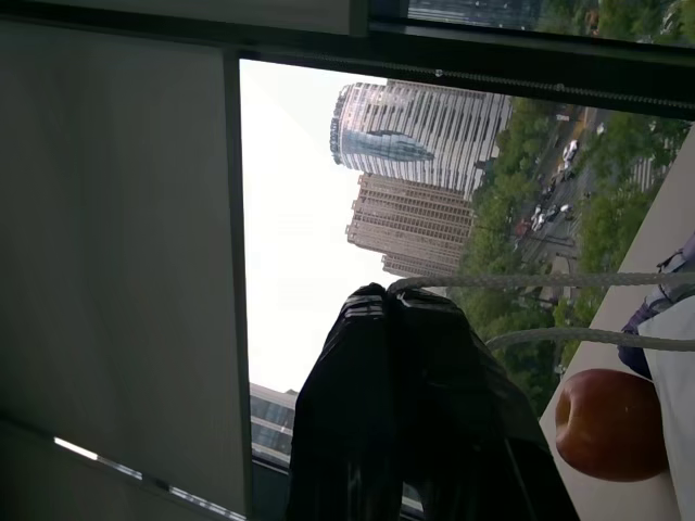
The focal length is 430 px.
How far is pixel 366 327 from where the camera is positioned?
7.3 centimetres

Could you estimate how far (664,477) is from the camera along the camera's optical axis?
0.265 meters

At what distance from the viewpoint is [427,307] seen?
0.079 metres

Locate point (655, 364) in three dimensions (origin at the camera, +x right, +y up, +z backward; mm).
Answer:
(179, -57, -248)

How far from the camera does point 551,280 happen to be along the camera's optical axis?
5.31 inches

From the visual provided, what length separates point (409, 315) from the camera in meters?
0.077

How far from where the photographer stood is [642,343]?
0.153 m

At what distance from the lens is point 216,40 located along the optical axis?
0.563 metres

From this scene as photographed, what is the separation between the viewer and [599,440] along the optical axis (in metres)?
0.257

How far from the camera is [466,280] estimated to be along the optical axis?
0.115 m
